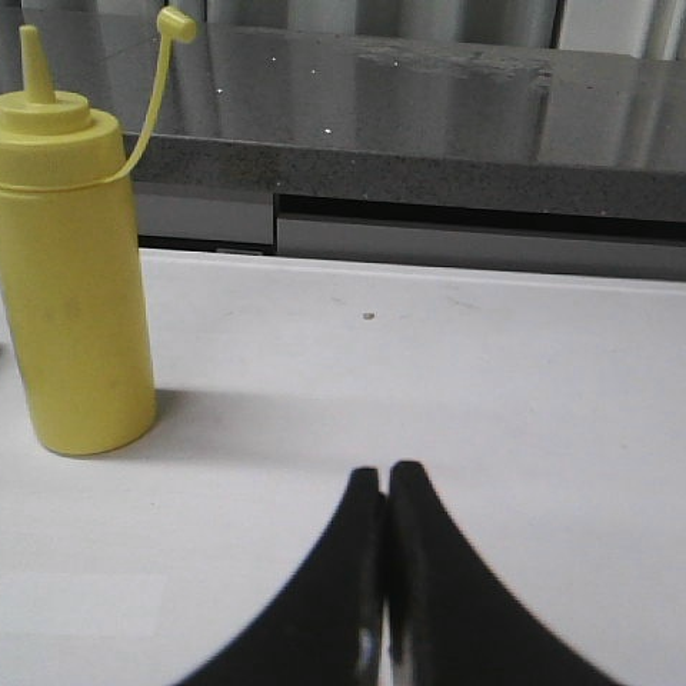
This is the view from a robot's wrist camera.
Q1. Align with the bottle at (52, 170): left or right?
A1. Left, I think.

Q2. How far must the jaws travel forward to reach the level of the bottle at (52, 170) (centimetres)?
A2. 19.6 centimetres or so.

